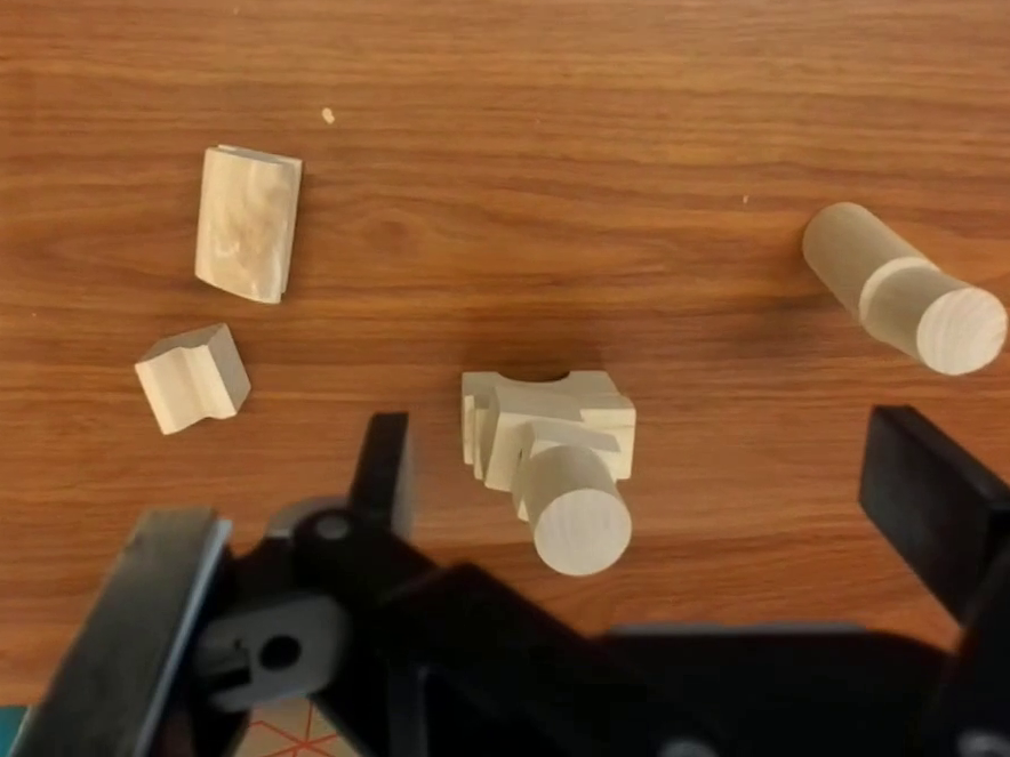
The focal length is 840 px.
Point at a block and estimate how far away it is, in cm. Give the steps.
Location: (193, 372)
Opposite edges: (176, 336), (209, 417)
Size in the image = sqrt((209 - 176)^2 + (417 - 336)^2) = 87 px
Real size ≈ 3.4 cm
Depth = focal length * real size / size in the image = 840 * 3.4 / 87 = 32.8 cm
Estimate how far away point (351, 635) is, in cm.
11.0
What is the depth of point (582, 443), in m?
0.27
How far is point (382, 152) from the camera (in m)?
0.33
